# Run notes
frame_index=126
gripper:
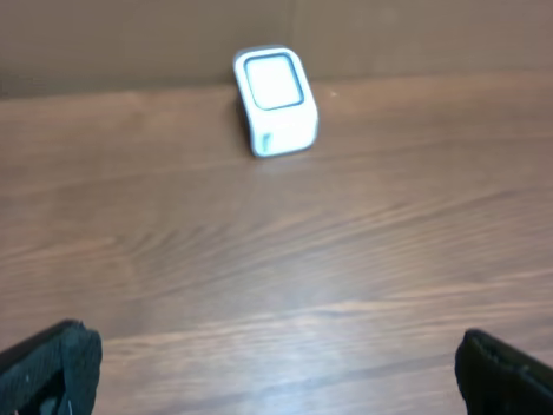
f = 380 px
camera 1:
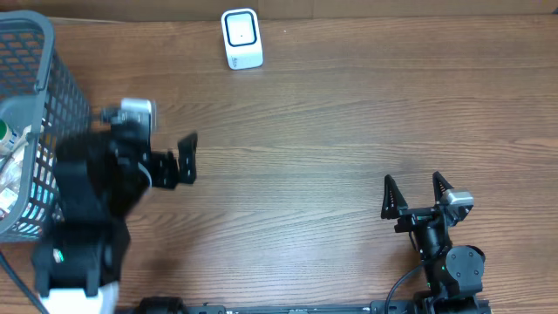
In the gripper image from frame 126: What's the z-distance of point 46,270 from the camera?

Roughly 419 millimeters from the viewpoint.

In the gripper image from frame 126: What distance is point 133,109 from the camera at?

Somewhere near 562 millimeters.

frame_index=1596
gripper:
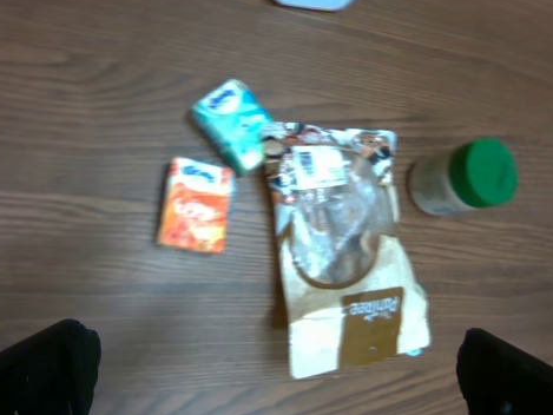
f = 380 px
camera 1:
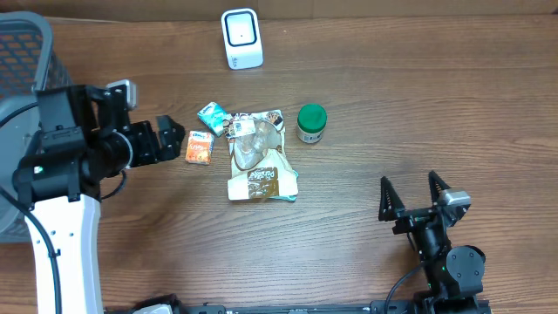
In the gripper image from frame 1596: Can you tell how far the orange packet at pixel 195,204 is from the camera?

311 millimeters.

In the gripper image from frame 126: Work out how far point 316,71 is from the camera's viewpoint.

Its depth is about 625 millimeters.

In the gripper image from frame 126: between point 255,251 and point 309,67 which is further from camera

Point 309,67 is more distant.

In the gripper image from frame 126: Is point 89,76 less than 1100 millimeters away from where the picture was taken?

yep

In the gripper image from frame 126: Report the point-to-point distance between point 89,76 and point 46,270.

roughly 308 millimeters

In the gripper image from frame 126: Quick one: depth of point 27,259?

Roughly 424 millimeters from the viewpoint.

